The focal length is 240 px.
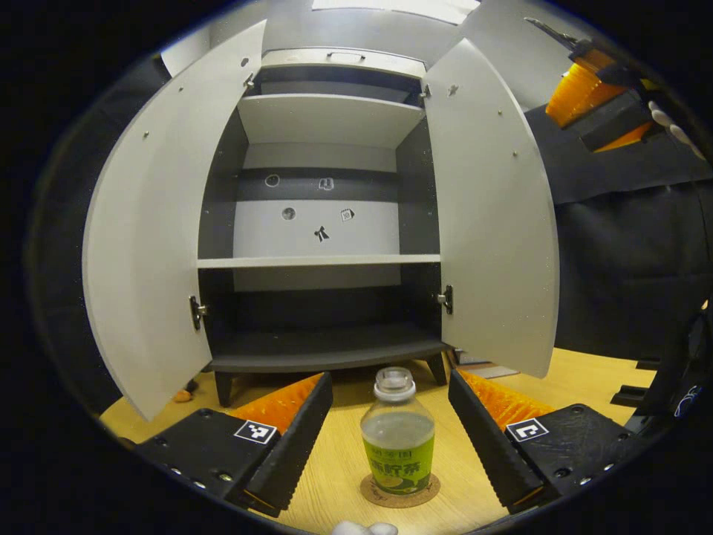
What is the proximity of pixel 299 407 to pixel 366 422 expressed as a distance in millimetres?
71

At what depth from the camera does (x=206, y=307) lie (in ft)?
1.070

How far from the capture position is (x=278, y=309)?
0.585 m

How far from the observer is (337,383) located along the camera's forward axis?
49.3 centimetres

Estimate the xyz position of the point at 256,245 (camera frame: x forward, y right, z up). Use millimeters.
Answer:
(600, -271, 67)

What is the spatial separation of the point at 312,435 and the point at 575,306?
1212 mm

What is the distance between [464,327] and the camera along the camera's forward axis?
0.365m

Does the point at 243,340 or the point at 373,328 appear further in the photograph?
the point at 373,328

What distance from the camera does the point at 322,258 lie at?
0.372 metres

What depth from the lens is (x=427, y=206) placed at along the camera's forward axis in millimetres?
505

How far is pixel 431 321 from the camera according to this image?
0.483 meters

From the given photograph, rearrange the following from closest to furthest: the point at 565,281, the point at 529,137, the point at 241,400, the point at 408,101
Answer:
the point at 529,137 → the point at 241,400 → the point at 408,101 → the point at 565,281

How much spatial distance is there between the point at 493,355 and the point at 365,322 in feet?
1.256

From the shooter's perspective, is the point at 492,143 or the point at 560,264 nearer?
the point at 492,143

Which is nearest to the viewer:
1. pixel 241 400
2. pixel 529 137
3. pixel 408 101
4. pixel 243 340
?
pixel 529 137

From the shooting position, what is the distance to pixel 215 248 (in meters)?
0.436

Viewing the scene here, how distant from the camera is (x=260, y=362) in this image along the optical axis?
0.358 meters

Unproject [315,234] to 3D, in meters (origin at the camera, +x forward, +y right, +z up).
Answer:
(0.636, -0.114, 0.102)

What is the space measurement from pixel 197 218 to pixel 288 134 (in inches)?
16.98

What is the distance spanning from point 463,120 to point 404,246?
16.05 inches

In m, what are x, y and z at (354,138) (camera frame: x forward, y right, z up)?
(0.621, -0.020, 0.440)

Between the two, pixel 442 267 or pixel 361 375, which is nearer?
pixel 442 267

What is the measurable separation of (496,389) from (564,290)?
1.069 metres
